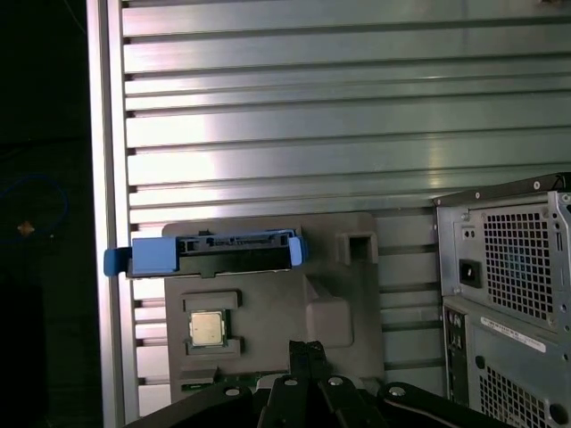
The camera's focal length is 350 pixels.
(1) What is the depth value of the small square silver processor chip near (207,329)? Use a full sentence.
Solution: From the lens, the small square silver processor chip near (207,329) is about 34.3 cm away.
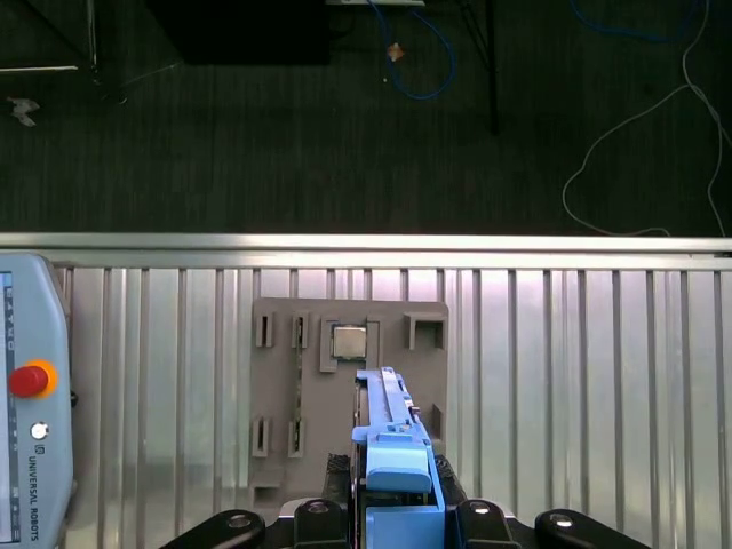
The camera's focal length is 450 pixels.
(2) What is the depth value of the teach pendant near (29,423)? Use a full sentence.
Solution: From the lens, the teach pendant near (29,423) is about 42.8 cm away.
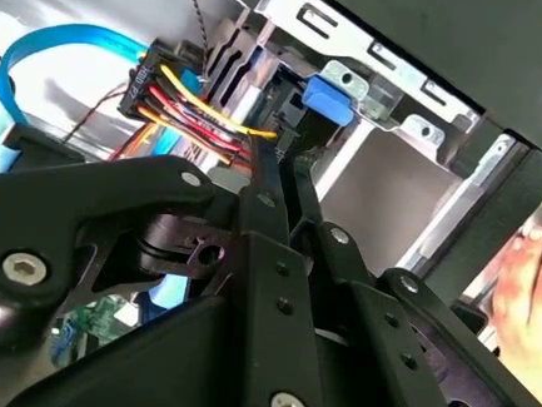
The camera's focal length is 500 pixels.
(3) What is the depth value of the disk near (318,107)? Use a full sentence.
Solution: From the lens, the disk near (318,107) is about 16.1 cm away.
